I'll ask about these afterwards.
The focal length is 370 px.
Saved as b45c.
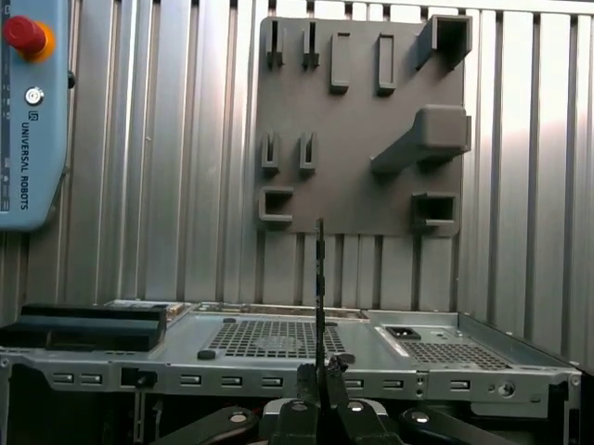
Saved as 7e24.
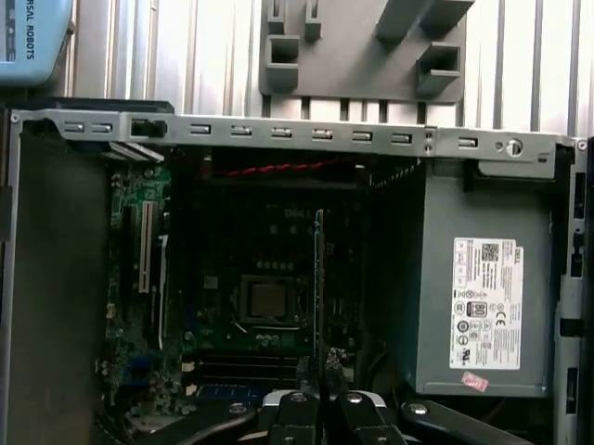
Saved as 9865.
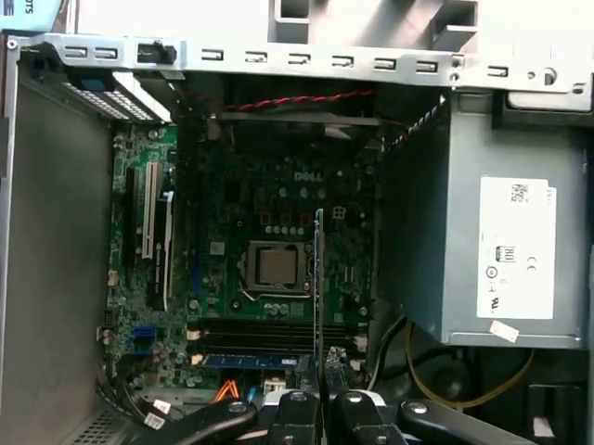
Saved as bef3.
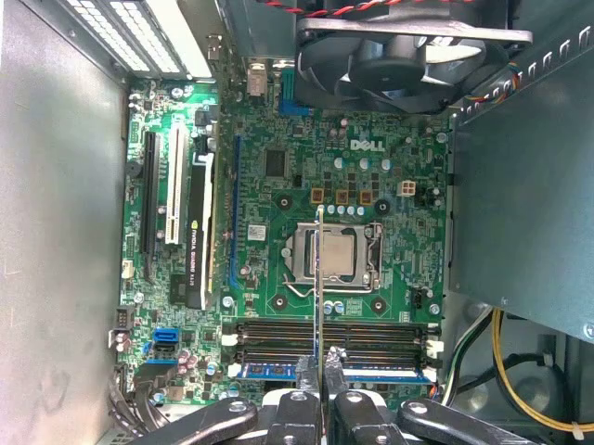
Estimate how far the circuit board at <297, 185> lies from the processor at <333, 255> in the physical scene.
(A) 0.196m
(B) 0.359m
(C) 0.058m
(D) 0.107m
(C)
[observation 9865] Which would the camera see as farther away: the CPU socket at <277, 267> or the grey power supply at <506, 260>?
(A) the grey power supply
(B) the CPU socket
(B)
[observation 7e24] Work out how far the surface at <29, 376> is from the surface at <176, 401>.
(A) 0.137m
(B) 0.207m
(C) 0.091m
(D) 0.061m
(A)
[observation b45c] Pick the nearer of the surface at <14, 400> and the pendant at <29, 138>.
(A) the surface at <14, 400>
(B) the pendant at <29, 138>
(A)
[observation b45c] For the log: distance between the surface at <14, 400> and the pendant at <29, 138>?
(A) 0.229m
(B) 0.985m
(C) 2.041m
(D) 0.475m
(A)
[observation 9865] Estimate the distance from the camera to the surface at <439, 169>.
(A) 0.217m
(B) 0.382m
(A)
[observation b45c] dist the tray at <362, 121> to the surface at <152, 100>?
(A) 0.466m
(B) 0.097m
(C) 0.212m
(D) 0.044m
(C)
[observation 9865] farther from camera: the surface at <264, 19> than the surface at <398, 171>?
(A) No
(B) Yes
(B)
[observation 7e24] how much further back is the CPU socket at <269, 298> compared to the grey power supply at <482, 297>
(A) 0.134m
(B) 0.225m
(A)
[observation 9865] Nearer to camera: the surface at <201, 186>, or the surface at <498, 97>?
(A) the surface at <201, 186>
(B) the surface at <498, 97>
(B)
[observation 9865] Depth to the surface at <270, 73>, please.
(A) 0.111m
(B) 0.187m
(B)
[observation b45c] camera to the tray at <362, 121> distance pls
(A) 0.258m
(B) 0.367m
(B)
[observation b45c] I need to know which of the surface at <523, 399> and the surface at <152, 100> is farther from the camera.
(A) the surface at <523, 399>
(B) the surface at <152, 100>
(B)
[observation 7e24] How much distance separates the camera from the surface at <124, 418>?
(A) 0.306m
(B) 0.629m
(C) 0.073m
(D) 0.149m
(A)
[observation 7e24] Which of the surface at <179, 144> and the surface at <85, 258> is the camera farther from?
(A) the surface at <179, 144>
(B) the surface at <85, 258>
(B)
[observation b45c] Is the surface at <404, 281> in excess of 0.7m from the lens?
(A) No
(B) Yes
(A)
